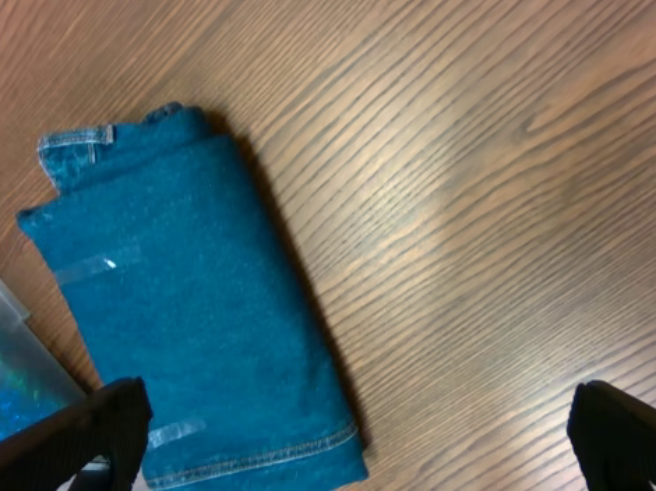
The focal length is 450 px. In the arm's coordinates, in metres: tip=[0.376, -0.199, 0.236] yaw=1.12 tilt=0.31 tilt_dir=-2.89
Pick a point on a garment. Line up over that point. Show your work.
Garment: at (154, 233)
Where the gripper would land: (428, 223)
Offset right in the image ~ -0.184 m
Offset up in the image ~ -0.006 m
Image right, in the arm's axes = (cos(yaw), sin(yaw)) = (cos(1.12), sin(1.12)) = (0.436, 0.900)
Image up, in the arm's axes = (-sin(yaw), cos(yaw)) = (-0.900, 0.436)
Move = offset right * image right + offset up * image up = -0.184 * (0.436, 0.900) + (-0.006) * (-0.900, 0.436) = (-0.075, -0.168) m
Goal = tip + move = (0.376, -0.199) + (-0.075, -0.168) = (0.301, -0.367) m
Length of the move = sqrt((-0.075)**2 + (-0.168)**2) = 0.184 m
Already lined up (within 0.02 m)? 0.184 >= 0.02, so no
